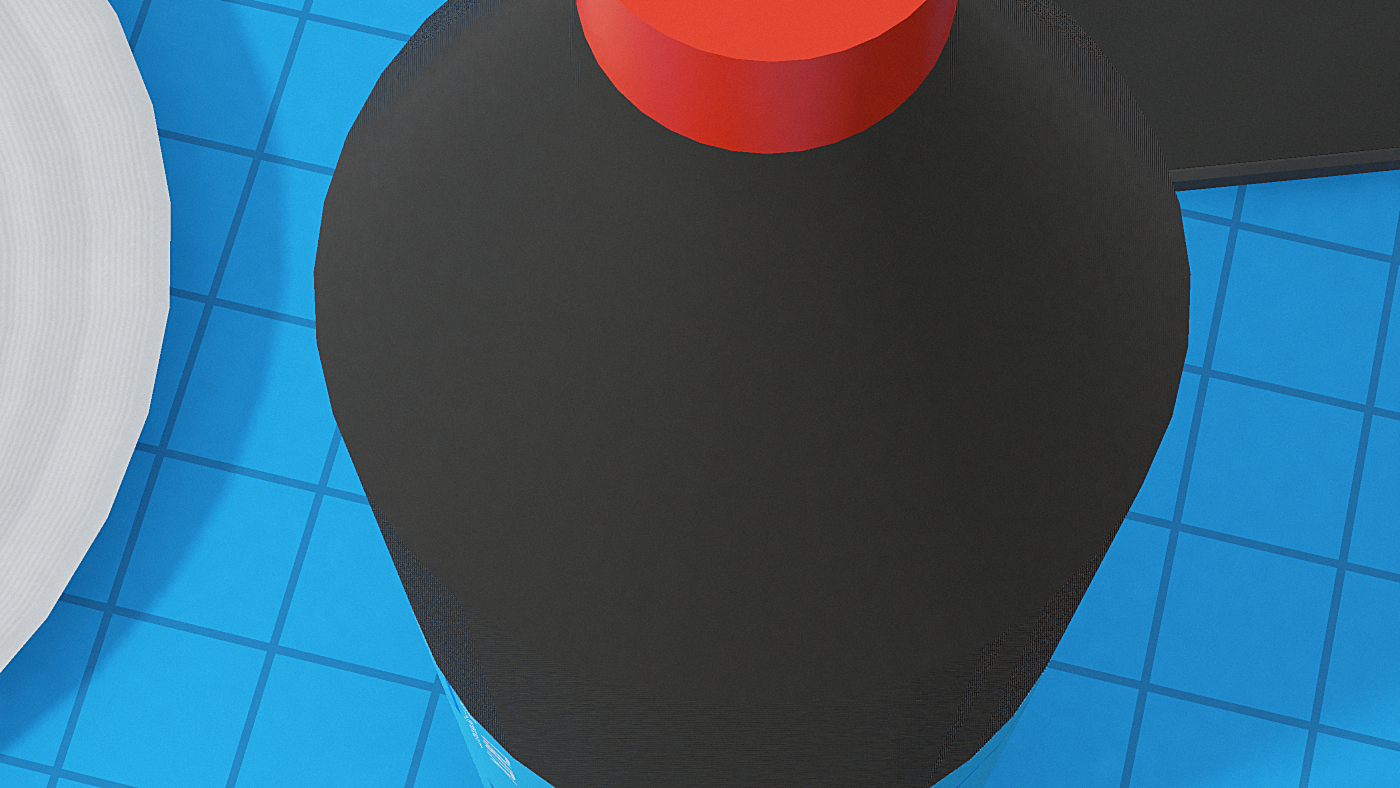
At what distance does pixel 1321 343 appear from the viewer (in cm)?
51.4

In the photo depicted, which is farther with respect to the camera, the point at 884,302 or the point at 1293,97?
the point at 1293,97

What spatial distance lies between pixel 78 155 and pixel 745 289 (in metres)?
0.32

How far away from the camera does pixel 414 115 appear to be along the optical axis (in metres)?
0.25

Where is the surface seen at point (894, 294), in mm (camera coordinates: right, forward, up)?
(16, 223, 8)

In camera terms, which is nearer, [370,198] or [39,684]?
[370,198]

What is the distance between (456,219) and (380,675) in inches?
10.49

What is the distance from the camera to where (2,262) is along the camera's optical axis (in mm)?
510

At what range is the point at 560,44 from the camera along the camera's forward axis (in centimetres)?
22.1

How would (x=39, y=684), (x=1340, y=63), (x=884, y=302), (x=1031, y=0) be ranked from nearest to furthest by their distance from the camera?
(x=884, y=302) < (x=1031, y=0) < (x=39, y=684) < (x=1340, y=63)

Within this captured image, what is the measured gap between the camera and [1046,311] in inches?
9.40

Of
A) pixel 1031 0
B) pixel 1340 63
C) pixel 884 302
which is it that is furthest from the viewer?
pixel 1340 63

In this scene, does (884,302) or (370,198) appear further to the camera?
(370,198)

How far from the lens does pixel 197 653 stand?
49.5cm

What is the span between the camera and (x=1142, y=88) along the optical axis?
52.3 cm

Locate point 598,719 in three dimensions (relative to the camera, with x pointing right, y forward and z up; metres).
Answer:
(-0.010, 0.275, -0.033)

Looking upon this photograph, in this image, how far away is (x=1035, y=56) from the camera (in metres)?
0.24

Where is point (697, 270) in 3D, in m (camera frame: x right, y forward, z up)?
(0.000, 0.219, 0.010)

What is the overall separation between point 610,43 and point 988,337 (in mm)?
50

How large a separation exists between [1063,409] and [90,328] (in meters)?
0.29

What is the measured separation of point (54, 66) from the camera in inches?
20.25

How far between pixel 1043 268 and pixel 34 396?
30.2 cm

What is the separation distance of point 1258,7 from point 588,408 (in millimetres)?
327
